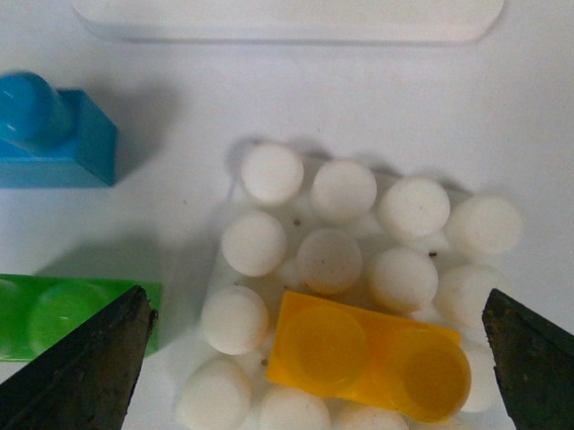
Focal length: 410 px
- In this photo, does the blue brick lie less than 2.3 inches from the point the shot was taken from?
- no
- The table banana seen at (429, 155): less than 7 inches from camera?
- I can't spot any table banana.
- is the spot at pixel (529, 169) behind the yellow block seen at (365, 356) depth-wise
- yes
- So how far away from us is the spot at pixel (125, 95) in this picture? Measure in inches.
- 8.0 inches
